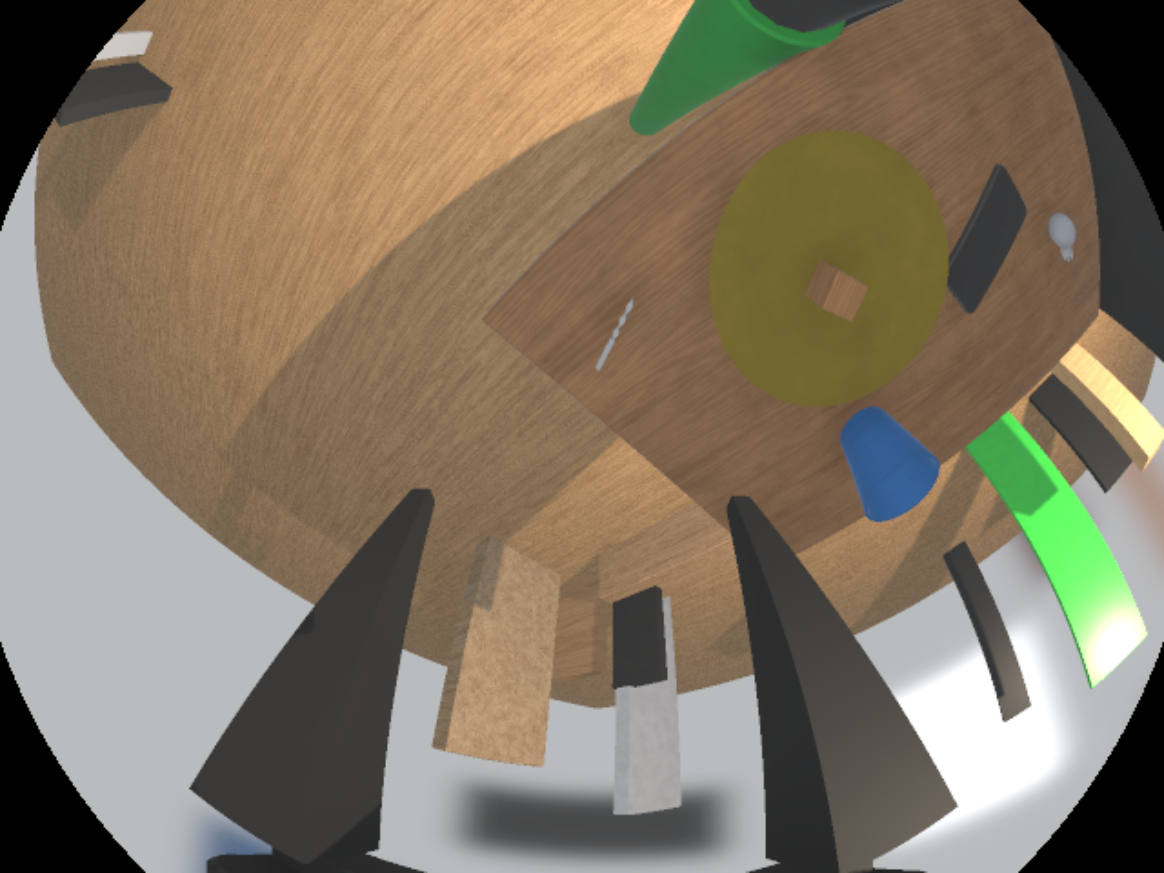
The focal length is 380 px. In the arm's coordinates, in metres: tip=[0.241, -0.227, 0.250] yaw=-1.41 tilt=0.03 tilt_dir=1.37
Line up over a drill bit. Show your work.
Drill bit: at (613, 337)
Spot straight below the gripper: (594, 283)
Offset right in the picture: about 0.016 m
Offset up in the picture: about -0.041 m
Picture right, in the arm's axes = (cos(yaw), sin(yaw)) = (cos(-1.41), sin(-1.41)) = (0.160, -0.987)
Picture up, in the arm's axes = (-sin(yaw), cos(yaw)) = (0.987, 0.160)
Move = offset right * picture right + offset up * picture up = 0.016 * (0.160, -0.987) + (-0.041) * (0.987, 0.160) = (-0.038, -0.022) m
Target = tip + move = (0.241, -0.227) + (-0.038, -0.022) = (0.203, -0.249) m
Length of the move = sqrt((-0.038)^2 + (-0.022)^2) = 0.044 m
Already lined up (within 0.02 m)? 0.044 >= 0.02, so no
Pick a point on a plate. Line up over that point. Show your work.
Plate: at (846, 228)
Spot straight below the gripper: (594, 283)
Offset right in the picture: about 0.186 m
Offset up in the picture: about 0.072 m
Picture right, in the arm's axes = (cos(yaw), sin(yaw)) = (cos(-1.41), sin(-1.41)) = (0.160, -0.987)
Picture up, in the arm's axes = (-sin(yaw), cos(yaw)) = (0.987, 0.160)
Move = offset right * picture right + offset up * picture up = 0.186 * (0.160, -0.987) + 0.072 * (0.987, 0.160) = (0.101, -0.172) m
Target = tip + move = (0.241, -0.227) + (0.101, -0.172) = (0.342, -0.399) m
Length of the move = sqrt(0.101^2 + (-0.172)^2) = 0.199 m
Already lined up (within 0.02 m)? 0.199 >= 0.02, so no
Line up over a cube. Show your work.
Cube: at (835, 291)
Spot straight below the gripper: (594, 283)
Offset right in the picture: about 0.168 m
Offset up in the picture: about 0.026 m (measured in the arm's xy plane; from this camera angle, the point appears below the landing spot)
Picture right, in the arm's axes = (cos(yaw), sin(yaw)) = (cos(-1.41), sin(-1.41)) = (0.160, -0.987)
Picture up, in the arm's axes = (-sin(yaw), cos(yaw)) = (0.987, 0.160)
Move = offset right * picture right + offset up * picture up = 0.168 * (0.160, -0.987) + 0.026 * (0.987, 0.160) = (0.053, -0.162) m
Target = tip + move = (0.241, -0.227) + (0.053, -0.162) = (0.294, -0.389) m
Length of the move = sqrt(0.053^2 + (-0.162)^2) = 0.170 m
Already lined up (within 0.02 m)? 0.170 >= 0.02, so no
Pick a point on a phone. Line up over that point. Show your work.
Phone: at (964, 255)
Spot straight below the gripper: (594, 283)
Offset right in the picture: about 0.328 m
Offset up in the picture: about 0.091 m
Picture right, in the arm's axes = (cos(yaw), sin(yaw)) = (cos(-1.41), sin(-1.41)) = (0.160, -0.987)
Picture up, in the arm's axes = (-sin(yaw), cos(yaw)) = (0.987, 0.160)
Move = offset right * picture right + offset up * picture up = 0.328 * (0.160, -0.987) + 0.091 * (0.987, 0.160) = (0.142, -0.309) m
Target = tip + move = (0.241, -0.227) + (0.142, -0.309) = (0.383, -0.536) m
Length of the move = sqrt(0.142^2 + (-0.309)^2) = 0.340 m
Already lined up (within 0.02 m)? 0.340 >= 0.02, so no
